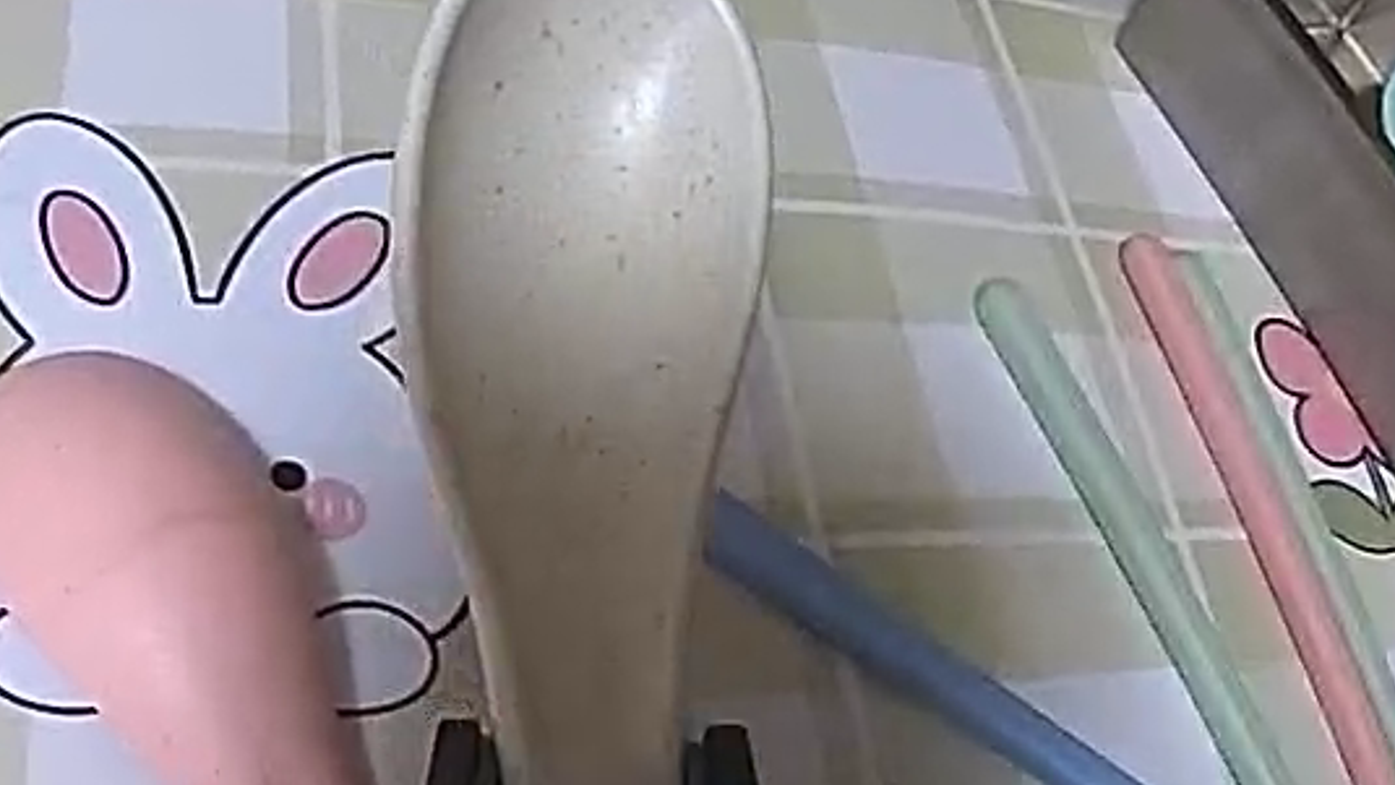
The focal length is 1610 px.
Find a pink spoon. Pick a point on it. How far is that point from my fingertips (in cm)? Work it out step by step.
Where the fingertips would meet: at (578, 774), depth ≈ 13.1 cm
Pink spoon: at (123, 520), depth ≈ 18.4 cm
Ahead = object depth - fingertip depth = 18.4 - 13.1 = 5.3 cm
Right of the fingertips ≈ -5.4 cm
Down from the fingertips ≈ -1.5 cm
Distance = sqrt(ahead^2 + right^2 + down^2) = sqrt(5.3^2 + (-5.4)^2 + (-1.5)^2) = 7.7 cm
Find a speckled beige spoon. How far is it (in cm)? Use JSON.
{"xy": [587, 110], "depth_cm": 14.8}
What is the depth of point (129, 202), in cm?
22.7
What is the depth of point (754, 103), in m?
0.154
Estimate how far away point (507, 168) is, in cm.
14.4
